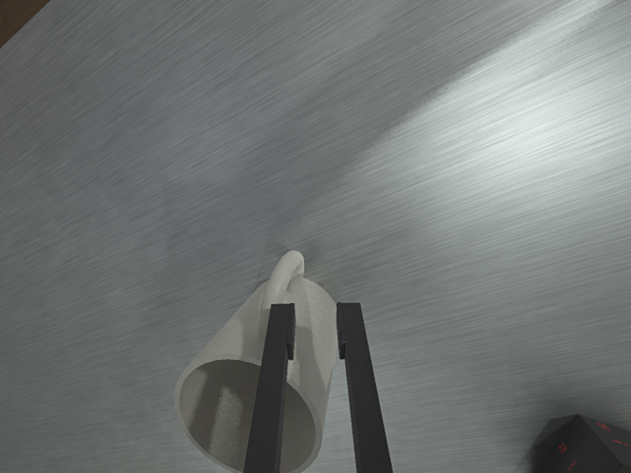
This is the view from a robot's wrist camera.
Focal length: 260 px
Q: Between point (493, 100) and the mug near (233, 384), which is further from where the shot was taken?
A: the mug near (233, 384)
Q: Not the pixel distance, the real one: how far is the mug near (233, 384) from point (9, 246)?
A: around 27.1 cm
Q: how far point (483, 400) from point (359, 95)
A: around 24.2 cm
